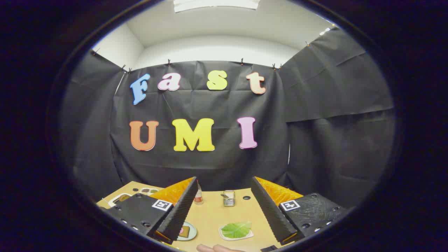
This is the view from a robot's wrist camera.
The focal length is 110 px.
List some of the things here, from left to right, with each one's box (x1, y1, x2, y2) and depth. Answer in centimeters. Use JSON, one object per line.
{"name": "black curtain", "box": [111, 61, 290, 191], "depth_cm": 96.8}
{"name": "orange letter", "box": [130, 121, 159, 151], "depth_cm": 78.9}
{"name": "blue letter", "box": [130, 74, 150, 105], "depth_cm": 81.6}
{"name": "pink letter", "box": [158, 73, 181, 91], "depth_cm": 89.0}
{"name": "yellow letter", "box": [172, 118, 215, 152], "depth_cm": 92.8}
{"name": "clear plastic bottle", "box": [194, 181, 204, 205], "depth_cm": 54.5}
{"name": "yellow letter", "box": [207, 70, 227, 90], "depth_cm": 96.6}
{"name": "pink letter", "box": [237, 117, 257, 149], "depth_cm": 96.9}
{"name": "orange letter", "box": [246, 72, 266, 94], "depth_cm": 101.2}

